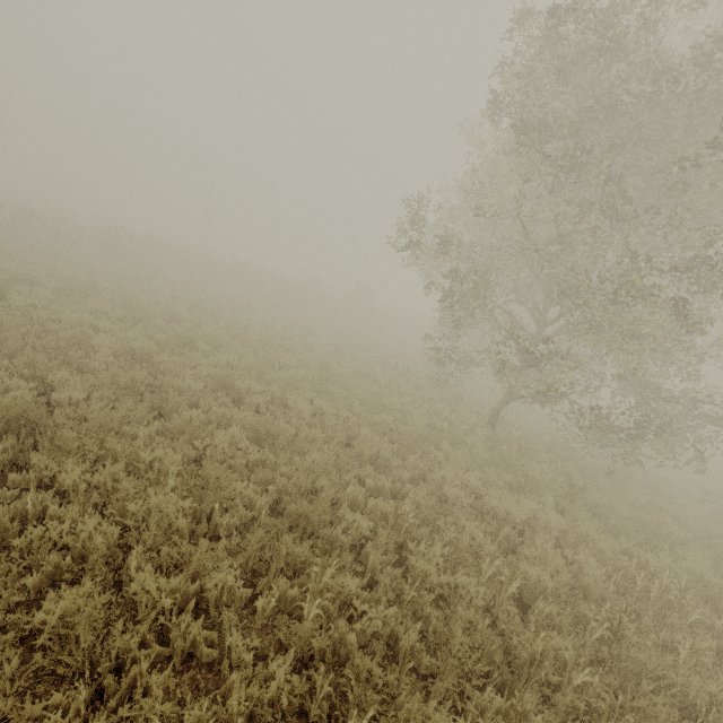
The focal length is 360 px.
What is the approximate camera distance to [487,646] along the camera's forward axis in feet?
12.7

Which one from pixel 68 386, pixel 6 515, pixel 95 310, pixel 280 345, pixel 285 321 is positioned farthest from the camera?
pixel 285 321

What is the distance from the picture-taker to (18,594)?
336cm

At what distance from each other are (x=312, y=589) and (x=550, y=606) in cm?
339

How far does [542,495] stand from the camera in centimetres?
842

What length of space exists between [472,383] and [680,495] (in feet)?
32.3

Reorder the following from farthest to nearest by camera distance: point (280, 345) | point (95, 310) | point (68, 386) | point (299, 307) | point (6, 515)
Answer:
1. point (299, 307)
2. point (280, 345)
3. point (95, 310)
4. point (68, 386)
5. point (6, 515)

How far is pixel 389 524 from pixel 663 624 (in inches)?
187

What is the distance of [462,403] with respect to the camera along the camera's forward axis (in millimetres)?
13352

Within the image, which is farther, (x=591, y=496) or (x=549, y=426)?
(x=549, y=426)

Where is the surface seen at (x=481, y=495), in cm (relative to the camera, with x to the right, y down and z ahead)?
(268, 298, 804)

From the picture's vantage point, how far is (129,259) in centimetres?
2375

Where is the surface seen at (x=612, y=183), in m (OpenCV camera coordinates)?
(5.62, -3.98, 8.08)

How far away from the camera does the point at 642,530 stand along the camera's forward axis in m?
8.36

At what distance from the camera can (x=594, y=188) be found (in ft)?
24.6

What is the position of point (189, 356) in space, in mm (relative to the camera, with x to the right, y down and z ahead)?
(-4751, -140, 9969)

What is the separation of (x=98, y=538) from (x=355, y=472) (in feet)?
13.2

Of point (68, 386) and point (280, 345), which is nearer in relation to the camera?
point (68, 386)

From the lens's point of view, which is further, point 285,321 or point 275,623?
point 285,321

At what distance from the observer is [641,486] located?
37.1 feet

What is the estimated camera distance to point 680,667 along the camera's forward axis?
15.4 feet

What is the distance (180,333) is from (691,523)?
1505 centimetres
